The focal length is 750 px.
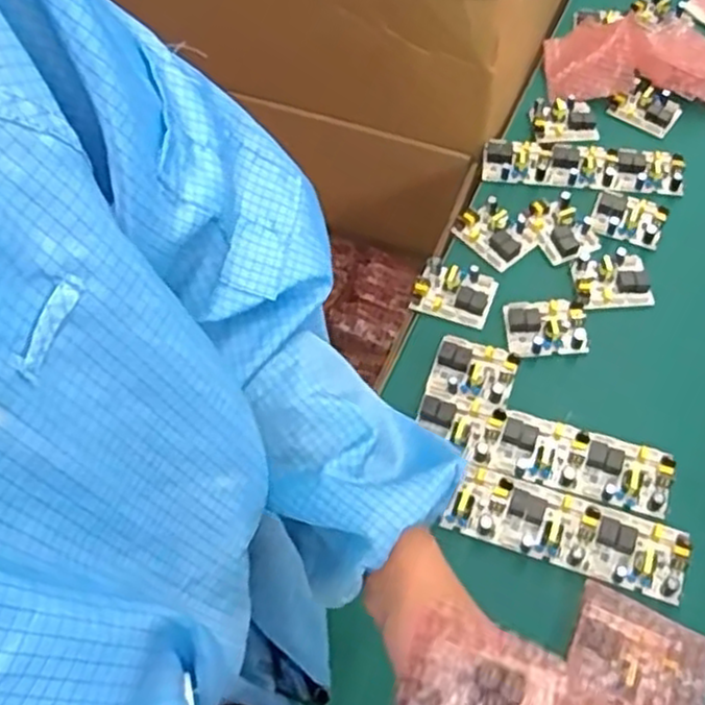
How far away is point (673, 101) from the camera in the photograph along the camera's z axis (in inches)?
37.30

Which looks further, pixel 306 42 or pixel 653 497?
pixel 306 42

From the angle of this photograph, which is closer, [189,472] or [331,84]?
[189,472]

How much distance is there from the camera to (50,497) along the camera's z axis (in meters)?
0.281

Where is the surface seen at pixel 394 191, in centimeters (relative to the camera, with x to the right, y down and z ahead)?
(6.1, -22.3, 102.4)

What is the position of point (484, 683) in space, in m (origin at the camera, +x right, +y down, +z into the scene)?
(0.061, 0.147, 0.344)

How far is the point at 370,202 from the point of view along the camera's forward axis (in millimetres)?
1052

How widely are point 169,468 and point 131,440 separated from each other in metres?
0.028

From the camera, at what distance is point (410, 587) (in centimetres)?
40.0

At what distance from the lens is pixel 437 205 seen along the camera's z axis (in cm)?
101.5

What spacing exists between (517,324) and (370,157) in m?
0.357

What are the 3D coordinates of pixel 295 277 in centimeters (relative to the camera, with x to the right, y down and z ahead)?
(-2.9, -4.2, 41.9)

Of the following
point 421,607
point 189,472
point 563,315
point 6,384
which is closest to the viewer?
point 6,384

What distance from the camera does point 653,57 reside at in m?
0.944

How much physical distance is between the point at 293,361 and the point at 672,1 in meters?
1.007

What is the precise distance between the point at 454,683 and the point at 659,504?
1.279ft

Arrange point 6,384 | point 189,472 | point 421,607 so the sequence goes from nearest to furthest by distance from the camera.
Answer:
1. point 6,384
2. point 189,472
3. point 421,607

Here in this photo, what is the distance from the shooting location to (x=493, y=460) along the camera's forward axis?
705mm

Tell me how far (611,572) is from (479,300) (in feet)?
0.987

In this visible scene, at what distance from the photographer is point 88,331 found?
28.2 centimetres

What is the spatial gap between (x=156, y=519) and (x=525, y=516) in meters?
0.417

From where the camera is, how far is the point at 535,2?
964 millimetres

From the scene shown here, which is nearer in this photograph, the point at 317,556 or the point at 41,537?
the point at 41,537
